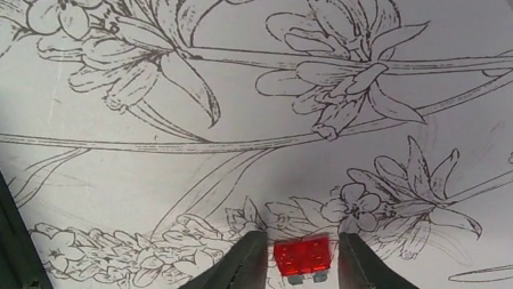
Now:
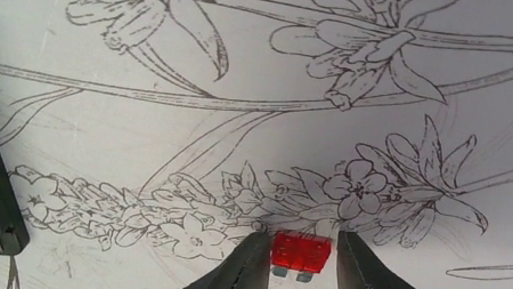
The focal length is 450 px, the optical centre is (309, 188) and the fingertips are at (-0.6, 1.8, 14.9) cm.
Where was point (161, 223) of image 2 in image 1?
[174, 261]
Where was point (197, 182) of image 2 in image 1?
[204, 220]
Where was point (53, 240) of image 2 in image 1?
[75, 288]
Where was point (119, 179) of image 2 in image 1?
[131, 226]
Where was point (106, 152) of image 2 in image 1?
[117, 202]
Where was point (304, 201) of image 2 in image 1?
[305, 227]
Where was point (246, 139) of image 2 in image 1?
[245, 177]
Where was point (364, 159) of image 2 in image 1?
[356, 182]
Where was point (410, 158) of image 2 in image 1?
[399, 176]
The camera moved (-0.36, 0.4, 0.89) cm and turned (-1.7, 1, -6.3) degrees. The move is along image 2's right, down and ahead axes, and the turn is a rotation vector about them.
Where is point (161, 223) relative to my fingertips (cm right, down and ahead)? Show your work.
Match in image 1: (174, 261)
Lens distortion: small
With the camera's turn undone = (174, 261) rotated by (1.7, -1, 6.3) degrees = (159, 232)
Disparity in y = 232 - 223 = 9 px, too small to triangulate
Estimated depth ≈ 14.7 cm
Right of the camera = (x - centre x) · depth / focal length = (161 - 309) · 14.7 / 450 = -4.8 cm
Down from the camera = (y - centre y) · depth / focal length = (223 - 188) · 14.7 / 450 = 1.1 cm
Offset = (right, down, depth) - fingertips = (-4.8, 1.1, 14.7) - (-0.6, 1.8, 14.9) = (-4.2, -0.7, -0.2) cm
Between the fingers? maybe
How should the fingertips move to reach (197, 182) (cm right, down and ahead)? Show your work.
Match in image 1: (204, 220)
Lens distortion: small
With the camera's turn undone = (204, 220) rotated by (1.7, -1, 6.3) degrees = (194, 195)
Disparity in y = 195 - 182 = 13 px
Pixels from centre = 195 - 188 = 7 px
Depth = (focal length · move down - pixels from centre · move ahead) / disparity = (450 · 0.4 - 7 · 0.89) / 13 = (180 - 6.23) / 13 = 173.77 / 13 = 13.4 cm
Right of the camera = (x - centre x) · depth / focal length = (197 - 309) · 13.4 / 450 = -3.3 cm
Down from the camera = (y - centre y) · depth / focal length = (182 - 188) · 13.4 / 450 = -0.2 cm
Offset = (right, down, depth) - fingertips = (-3.3, -0.2, 13.4) - (-0.6, 1.8, 14.9) = (-2.7, -2.0, -1.5) cm
Between the fingers? no
